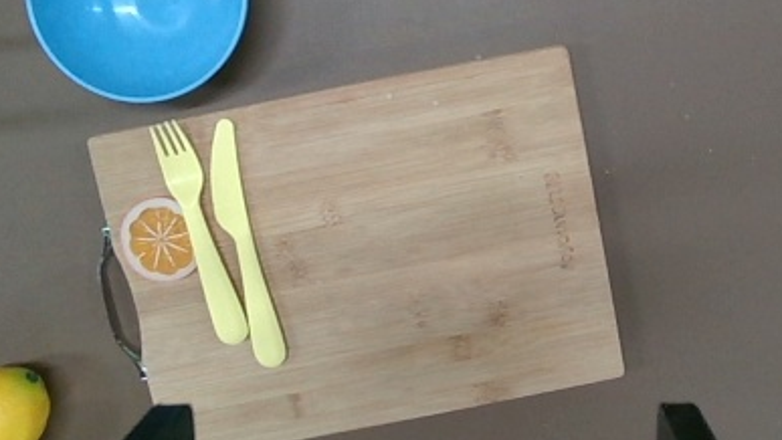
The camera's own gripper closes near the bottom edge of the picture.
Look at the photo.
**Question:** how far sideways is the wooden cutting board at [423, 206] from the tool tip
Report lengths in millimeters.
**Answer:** Left: 27 millimeters

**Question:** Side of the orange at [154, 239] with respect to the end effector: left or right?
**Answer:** Left

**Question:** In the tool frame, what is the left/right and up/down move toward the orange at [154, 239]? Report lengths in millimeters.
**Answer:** Left: 209 millimeters / down: 46 millimeters

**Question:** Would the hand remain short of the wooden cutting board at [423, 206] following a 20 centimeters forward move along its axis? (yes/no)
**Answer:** Yes

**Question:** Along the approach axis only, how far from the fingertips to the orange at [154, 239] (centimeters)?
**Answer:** 36.1 centimeters

